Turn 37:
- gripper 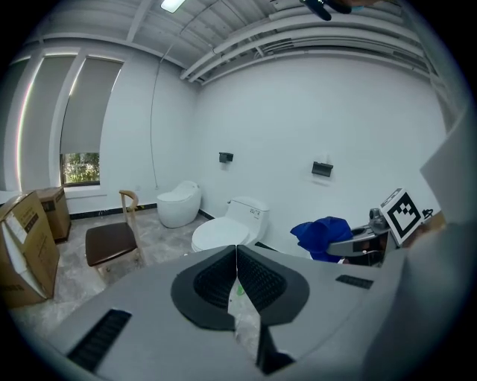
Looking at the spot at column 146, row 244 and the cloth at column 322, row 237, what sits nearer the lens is the cloth at column 322, row 237.
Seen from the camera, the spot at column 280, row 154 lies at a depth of one hundred six centimetres.
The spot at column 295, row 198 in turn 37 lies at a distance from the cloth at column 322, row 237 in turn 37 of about ninety-five centimetres.
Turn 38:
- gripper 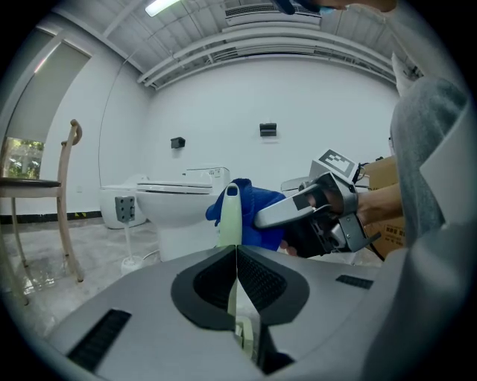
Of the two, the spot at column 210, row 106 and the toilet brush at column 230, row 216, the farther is the spot at column 210, row 106.
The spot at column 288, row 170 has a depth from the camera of one hundred three centimetres.
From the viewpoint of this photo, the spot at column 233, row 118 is one hundred sixteen centimetres away.
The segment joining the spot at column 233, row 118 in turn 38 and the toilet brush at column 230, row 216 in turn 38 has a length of one hundred thirty-five centimetres.
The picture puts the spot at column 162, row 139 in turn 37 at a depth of one hundred fifty-seven centimetres.
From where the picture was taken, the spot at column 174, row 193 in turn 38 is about forty-three centimetres away.
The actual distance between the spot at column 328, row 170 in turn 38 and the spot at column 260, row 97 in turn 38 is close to one hundred forty-six centimetres.
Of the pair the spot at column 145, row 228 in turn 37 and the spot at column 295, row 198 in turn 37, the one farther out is the spot at column 145, row 228 in turn 37.
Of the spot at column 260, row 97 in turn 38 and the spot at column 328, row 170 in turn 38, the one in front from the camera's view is the spot at column 328, row 170 in turn 38.
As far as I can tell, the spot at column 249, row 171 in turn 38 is one hundred eleven centimetres from the camera.
